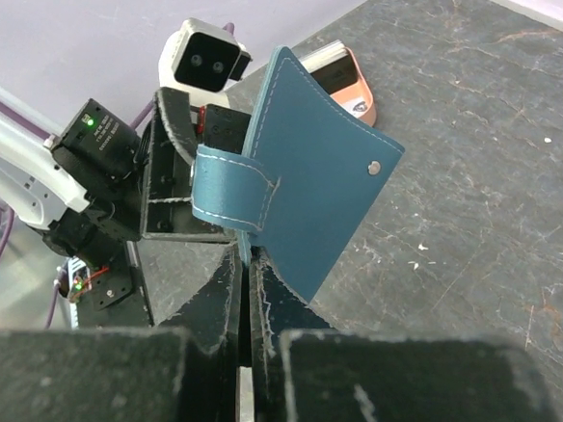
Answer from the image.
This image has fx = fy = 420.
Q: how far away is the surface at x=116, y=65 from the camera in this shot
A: 30.5 inches
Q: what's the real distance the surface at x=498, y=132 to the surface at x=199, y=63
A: 16.6 inches
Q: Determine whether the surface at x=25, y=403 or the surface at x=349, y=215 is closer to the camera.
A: the surface at x=25, y=403
